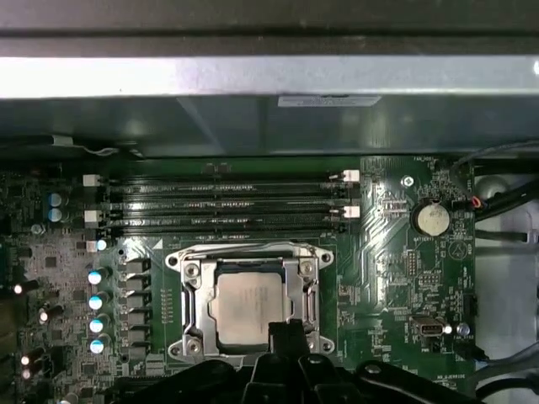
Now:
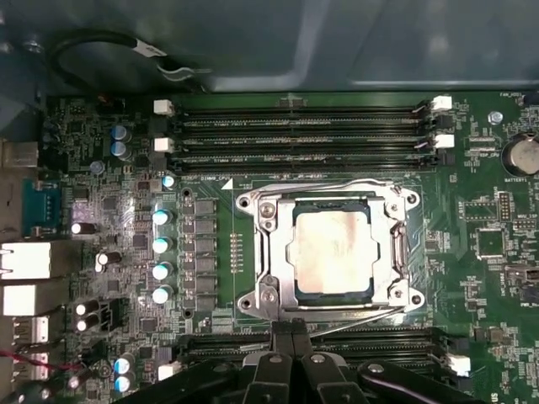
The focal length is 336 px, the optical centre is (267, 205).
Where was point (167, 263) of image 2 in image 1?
[104, 314]
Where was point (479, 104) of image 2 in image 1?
[394, 168]
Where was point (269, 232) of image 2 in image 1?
[194, 289]
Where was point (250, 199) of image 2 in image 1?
[178, 258]
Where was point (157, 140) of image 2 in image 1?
[86, 212]
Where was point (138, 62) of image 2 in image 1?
[62, 147]
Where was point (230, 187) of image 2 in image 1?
[160, 247]
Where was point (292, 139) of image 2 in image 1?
[217, 202]
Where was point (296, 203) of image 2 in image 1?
[218, 264]
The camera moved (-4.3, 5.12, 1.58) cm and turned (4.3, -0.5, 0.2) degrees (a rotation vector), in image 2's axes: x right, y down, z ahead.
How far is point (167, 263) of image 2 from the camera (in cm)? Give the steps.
Match in image 1: (104, 314)
Lens distortion: small
Without the rotation = (104, 314) rotated by (-4.3, 0.5, -0.2) degrees = (104, 343)
Shift in y = 343 - 263 = 80 px
Pixels from centre = 343 - 205 = 138 px
Depth = (focal length * move down - pixels from centre * move ahead) / shift = (336 * 5.12 - 138 * 1.58) / 80 = (1720.32 - 218.04) / 80 = 1502.28 / 80 = 18.8 cm
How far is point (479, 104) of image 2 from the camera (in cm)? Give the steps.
Match in image 1: (394, 168)
Lens distortion: small
Without the rotation = (394, 168) rotated by (-4.3, 0.5, -0.2) degrees = (397, 193)
Shift in y = 193 - 104 = 89 px
Pixels from centre = 193 - 205 = -12 px
Depth = (focal length * move down - pixels from centre * move ahead) / shift = (336 * 5.12 - (-12) * 1.58) / 89 = (1720.32 - (-18.96)) / 89 = 1739.28 / 89 = 19.5 cm
